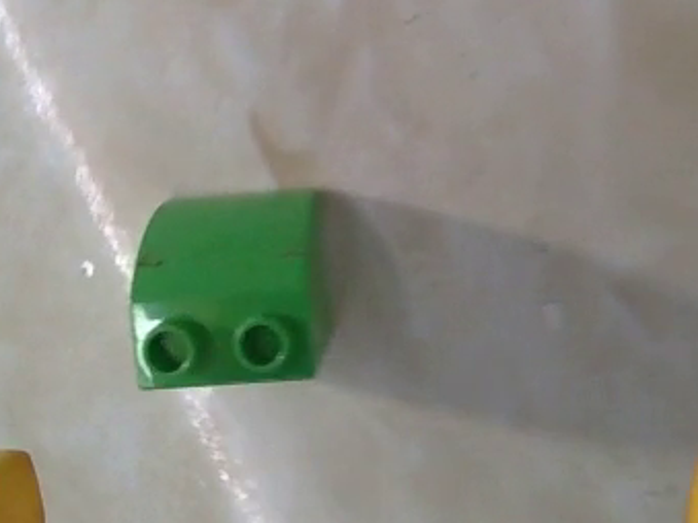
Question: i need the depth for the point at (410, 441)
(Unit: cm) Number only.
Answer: 17.0

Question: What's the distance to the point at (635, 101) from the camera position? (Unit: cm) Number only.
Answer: 15.7

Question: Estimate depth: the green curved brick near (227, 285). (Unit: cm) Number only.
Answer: 13.9

